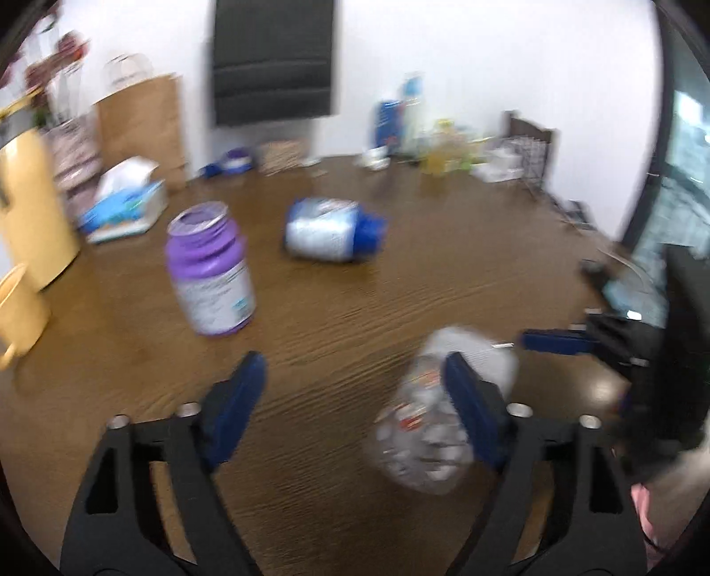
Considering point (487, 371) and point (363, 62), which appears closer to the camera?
point (487, 371)

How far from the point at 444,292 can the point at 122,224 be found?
0.479 metres

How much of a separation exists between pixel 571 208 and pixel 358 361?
2.278ft

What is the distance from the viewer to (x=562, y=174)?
98.3cm

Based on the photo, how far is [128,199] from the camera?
310mm

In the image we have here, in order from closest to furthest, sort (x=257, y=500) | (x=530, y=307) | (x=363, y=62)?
(x=257, y=500) → (x=530, y=307) → (x=363, y=62)

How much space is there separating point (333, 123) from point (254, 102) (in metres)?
0.269

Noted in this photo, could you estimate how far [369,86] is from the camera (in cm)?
59.1

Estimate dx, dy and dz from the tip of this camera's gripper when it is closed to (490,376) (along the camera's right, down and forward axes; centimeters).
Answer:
(8.0, 2.0, 0.9)

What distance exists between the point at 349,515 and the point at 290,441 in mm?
64

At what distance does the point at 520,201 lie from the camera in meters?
0.575

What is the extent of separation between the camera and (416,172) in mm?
621

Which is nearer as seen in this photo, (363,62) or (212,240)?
(212,240)

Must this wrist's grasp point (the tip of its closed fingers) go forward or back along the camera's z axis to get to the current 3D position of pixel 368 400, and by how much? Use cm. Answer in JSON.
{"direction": "forward", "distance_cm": 5.6}

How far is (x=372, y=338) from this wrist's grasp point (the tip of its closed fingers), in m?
0.103

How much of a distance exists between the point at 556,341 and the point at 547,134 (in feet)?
4.139

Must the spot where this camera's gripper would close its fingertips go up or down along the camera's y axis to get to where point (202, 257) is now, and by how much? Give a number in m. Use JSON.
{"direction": "up", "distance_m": 0.052}

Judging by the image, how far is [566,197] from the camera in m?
1.027

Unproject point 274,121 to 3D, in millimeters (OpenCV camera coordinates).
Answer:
(-164, -336, 481)

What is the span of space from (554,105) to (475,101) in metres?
0.639

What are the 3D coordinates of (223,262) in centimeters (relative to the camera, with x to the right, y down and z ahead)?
(-9.4, -1.5, 18.2)

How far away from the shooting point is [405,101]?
63.8 centimetres

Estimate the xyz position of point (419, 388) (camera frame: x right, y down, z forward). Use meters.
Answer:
(0.035, 0.056, 0.135)

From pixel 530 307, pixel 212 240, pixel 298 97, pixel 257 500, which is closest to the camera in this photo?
pixel 257 500

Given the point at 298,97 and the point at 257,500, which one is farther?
the point at 298,97

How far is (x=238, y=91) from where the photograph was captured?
0.383 metres

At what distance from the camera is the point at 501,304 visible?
0.903 feet
